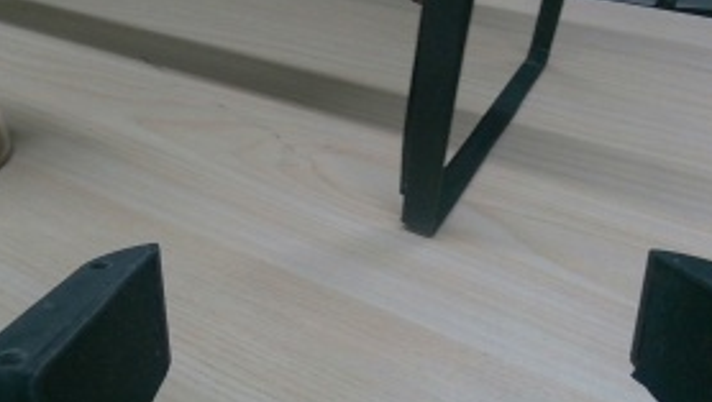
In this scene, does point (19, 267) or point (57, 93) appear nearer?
point (19, 267)

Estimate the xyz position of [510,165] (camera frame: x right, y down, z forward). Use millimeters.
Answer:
(32, -7, 115)

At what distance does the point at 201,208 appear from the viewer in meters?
0.10

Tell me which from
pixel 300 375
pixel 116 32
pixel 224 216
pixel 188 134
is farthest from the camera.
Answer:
pixel 116 32

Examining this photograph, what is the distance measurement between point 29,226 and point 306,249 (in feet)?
0.15

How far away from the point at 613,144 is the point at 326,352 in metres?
0.09

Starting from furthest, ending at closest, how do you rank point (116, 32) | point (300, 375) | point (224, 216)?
point (116, 32)
point (224, 216)
point (300, 375)

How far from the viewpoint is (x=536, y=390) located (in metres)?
0.07

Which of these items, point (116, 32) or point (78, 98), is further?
point (116, 32)

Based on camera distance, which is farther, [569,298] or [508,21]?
[508,21]

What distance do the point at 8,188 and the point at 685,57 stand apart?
0.18m

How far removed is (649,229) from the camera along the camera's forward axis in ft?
0.33

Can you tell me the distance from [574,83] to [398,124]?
57 mm

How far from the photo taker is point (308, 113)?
0.13 metres

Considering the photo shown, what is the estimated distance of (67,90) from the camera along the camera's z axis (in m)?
0.13

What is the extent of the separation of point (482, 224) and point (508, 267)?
0.038 feet

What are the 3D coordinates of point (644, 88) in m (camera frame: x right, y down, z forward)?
(0.077, -0.030, 0.152)

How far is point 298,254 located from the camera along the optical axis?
0.09 m

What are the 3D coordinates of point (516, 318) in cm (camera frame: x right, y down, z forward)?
(2.3, 1.7, 7.9)

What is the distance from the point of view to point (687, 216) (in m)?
0.10

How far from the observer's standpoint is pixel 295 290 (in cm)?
8.2

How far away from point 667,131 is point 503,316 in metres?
0.08

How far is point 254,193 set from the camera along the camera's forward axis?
0.10 m
